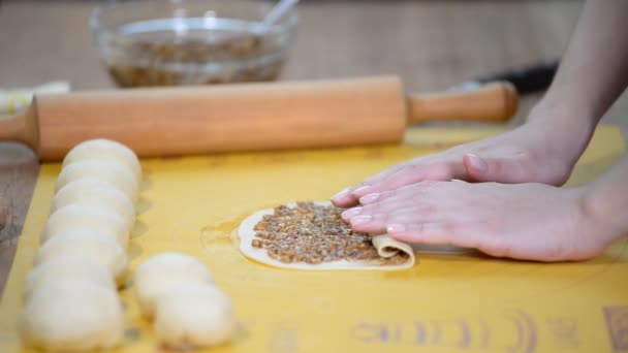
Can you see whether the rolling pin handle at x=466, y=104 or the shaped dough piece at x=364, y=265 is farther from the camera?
the rolling pin handle
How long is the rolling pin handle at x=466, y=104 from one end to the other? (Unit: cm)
8.9 centimetres
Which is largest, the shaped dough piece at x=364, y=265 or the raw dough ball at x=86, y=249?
the shaped dough piece
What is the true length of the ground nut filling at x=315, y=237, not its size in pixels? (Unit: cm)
10.2 centimetres
